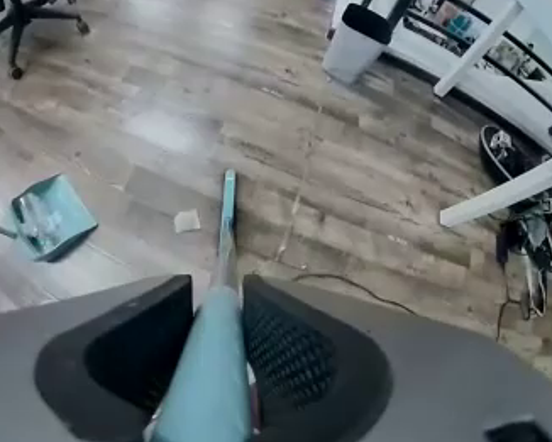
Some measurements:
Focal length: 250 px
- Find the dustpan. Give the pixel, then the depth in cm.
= (56,217), 68.6 cm
